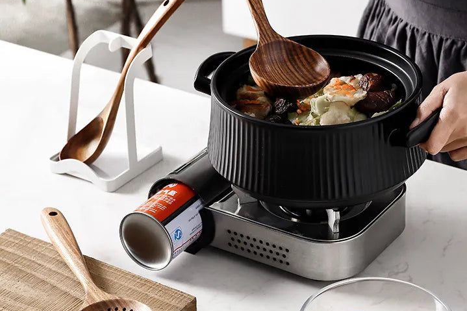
How far away from the viewer does the point at 53,151 sit?
(A) 5.1 ft
(B) 2.6 ft
(C) 9.8 ft
(D) 1.4 ft
A

How far away from the viewer does the point at 300,59 sit?
(A) 4.4 ft
(B) 2.5 ft
A

How far away from the viewer does the black ceramic pot sit?
(A) 3.9 ft
(B) 2.6 ft
(C) 1.2 ft
(D) 1.7 ft
A

How far away from the viewer does the metal canister cap sit?
(A) 4.4 ft
(B) 7.5 ft
A

